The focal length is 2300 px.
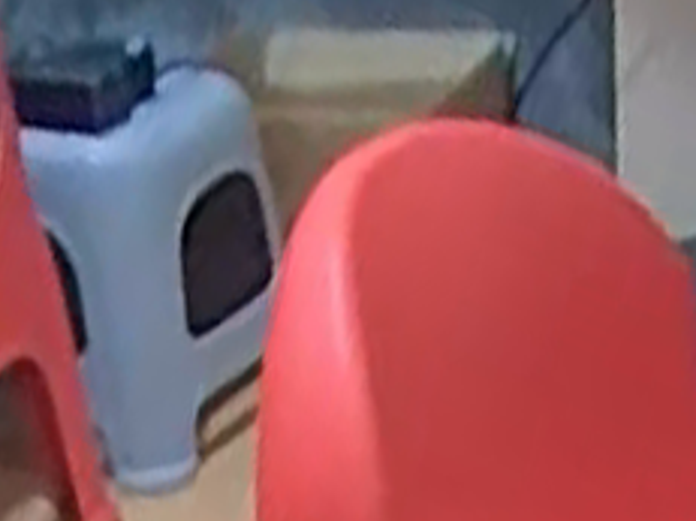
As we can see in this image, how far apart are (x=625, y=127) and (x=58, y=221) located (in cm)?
109.3

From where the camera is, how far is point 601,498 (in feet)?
3.88

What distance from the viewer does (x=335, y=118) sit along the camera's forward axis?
2.33 m

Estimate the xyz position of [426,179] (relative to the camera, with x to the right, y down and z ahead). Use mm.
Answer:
(41, -42, 1188)

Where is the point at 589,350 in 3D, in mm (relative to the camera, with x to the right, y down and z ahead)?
(125, 47, 1195)

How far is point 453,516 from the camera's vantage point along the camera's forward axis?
1247 mm

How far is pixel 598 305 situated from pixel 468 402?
0.13 metres

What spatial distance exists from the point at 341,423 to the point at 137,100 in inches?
46.80

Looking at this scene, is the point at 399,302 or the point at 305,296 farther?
the point at 399,302

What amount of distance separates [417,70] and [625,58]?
519mm

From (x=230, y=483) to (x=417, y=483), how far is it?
28.09 inches

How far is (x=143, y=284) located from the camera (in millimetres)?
2034

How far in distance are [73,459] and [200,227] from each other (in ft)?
0.78

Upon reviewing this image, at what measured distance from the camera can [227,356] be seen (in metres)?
1.98

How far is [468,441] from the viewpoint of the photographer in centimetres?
127.5

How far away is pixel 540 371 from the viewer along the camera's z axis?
4.022 ft

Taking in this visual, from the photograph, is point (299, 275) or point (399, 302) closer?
point (299, 275)

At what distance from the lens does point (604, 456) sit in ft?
3.91

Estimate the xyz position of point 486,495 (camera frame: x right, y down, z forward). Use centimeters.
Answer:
(7.4, 12.6, 123.2)

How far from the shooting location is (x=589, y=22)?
2878 millimetres
